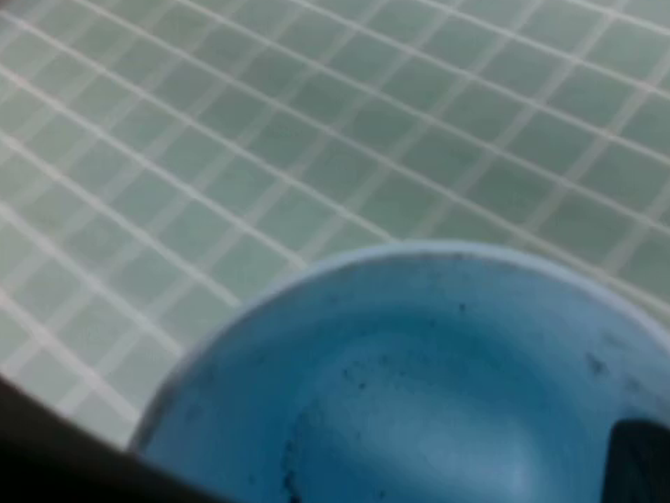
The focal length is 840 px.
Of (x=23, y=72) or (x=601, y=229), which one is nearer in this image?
(x=601, y=229)

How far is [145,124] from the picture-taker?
1.605 feet

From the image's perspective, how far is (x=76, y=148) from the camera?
486 mm

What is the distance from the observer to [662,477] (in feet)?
0.313

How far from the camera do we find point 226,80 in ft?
1.634

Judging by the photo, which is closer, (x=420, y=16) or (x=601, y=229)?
(x=601, y=229)

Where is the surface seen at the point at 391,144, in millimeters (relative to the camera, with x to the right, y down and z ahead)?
(31, -59, 460)

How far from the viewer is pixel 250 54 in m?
0.506

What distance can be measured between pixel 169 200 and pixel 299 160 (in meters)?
0.074

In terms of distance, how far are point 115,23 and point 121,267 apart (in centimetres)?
17.9

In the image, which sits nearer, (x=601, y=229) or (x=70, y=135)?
(x=601, y=229)

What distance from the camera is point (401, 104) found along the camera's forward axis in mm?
472

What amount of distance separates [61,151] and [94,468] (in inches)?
17.34

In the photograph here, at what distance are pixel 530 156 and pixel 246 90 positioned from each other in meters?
0.167

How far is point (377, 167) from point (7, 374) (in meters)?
0.214

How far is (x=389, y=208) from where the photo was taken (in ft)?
1.440

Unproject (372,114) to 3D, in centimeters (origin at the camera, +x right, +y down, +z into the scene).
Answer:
(2.1, -7.7, 47.1)

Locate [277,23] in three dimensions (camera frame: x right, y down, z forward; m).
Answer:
(-0.035, -0.139, 0.516)

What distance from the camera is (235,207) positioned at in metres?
0.452

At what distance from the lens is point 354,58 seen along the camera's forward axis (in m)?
0.493

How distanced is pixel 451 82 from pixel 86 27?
234 mm
